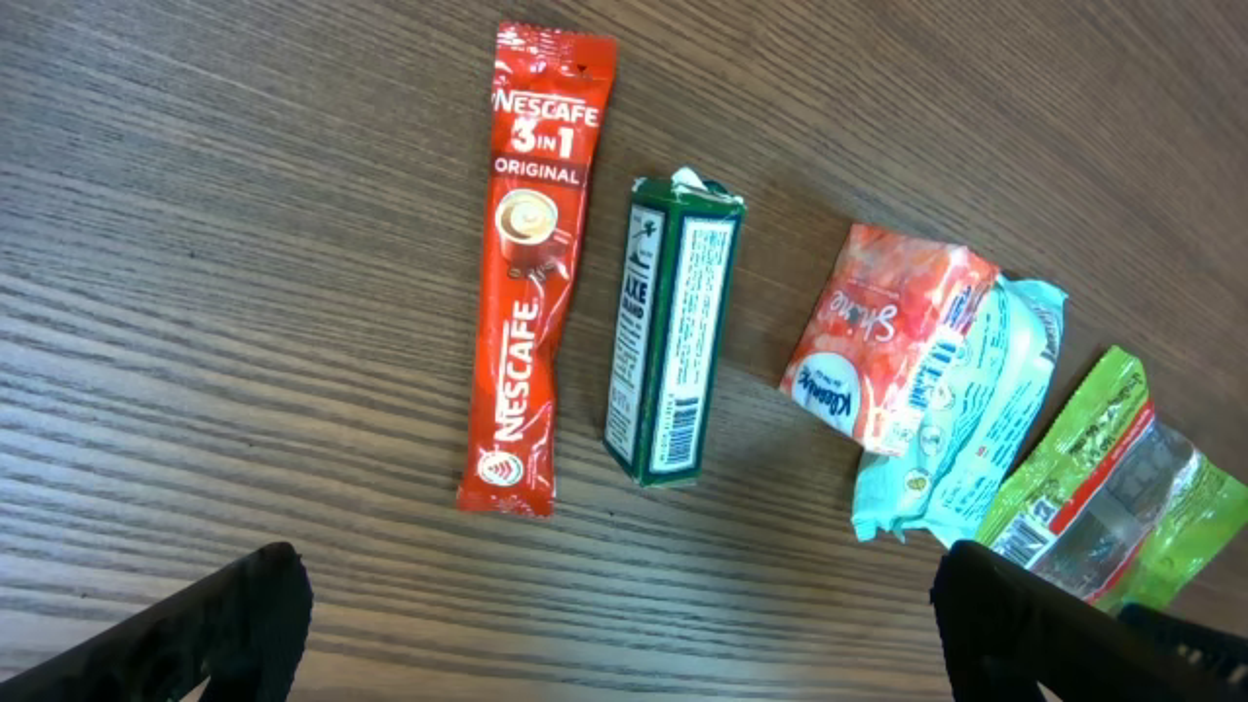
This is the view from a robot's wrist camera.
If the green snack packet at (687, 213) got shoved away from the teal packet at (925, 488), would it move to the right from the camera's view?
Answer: no
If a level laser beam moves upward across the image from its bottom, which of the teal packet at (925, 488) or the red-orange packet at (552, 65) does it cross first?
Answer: the teal packet
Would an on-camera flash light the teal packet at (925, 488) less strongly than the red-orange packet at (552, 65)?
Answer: yes
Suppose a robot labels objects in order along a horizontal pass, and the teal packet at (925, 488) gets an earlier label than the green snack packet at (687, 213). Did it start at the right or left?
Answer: right
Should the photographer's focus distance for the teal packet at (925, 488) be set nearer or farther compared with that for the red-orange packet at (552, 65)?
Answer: farther
